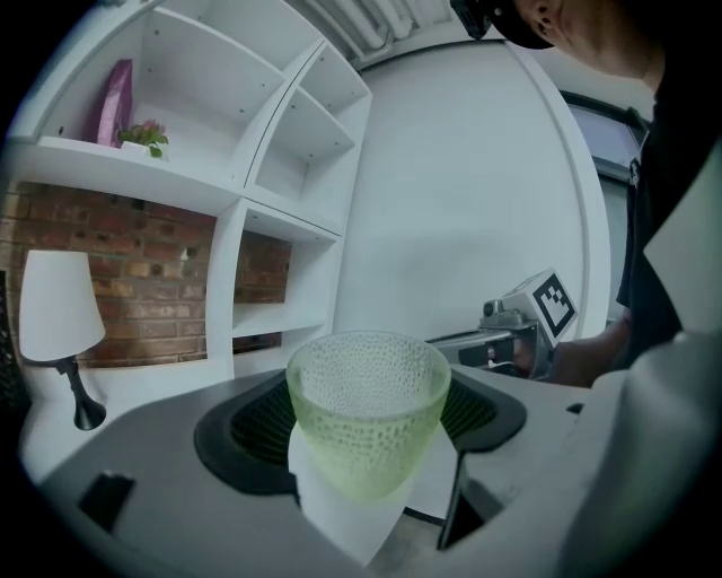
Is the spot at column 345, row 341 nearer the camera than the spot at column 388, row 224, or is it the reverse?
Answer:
I'd say the spot at column 345, row 341.
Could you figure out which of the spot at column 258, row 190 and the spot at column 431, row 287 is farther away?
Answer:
The spot at column 431, row 287, I'd say.
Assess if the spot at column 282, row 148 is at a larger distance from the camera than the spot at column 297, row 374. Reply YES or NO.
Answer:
YES
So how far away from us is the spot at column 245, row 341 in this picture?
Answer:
It's 54.2 centimetres away.
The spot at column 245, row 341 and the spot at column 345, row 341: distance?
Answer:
About 63.0 centimetres, straight-line.
